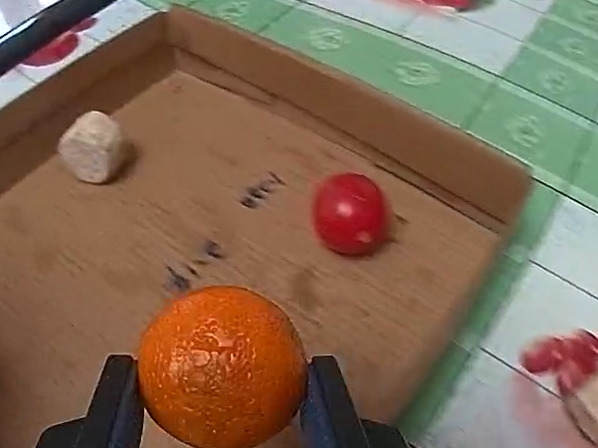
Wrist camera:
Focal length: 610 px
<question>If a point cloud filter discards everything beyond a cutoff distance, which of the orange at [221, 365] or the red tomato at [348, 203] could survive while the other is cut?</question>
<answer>The orange.</answer>
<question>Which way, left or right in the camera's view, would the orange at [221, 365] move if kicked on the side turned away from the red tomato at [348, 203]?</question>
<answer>Right.</answer>
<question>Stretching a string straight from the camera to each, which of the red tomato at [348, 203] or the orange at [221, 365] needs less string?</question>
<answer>The orange.</answer>
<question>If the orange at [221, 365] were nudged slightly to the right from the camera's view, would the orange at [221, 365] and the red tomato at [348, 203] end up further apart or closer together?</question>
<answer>Closer together.</answer>
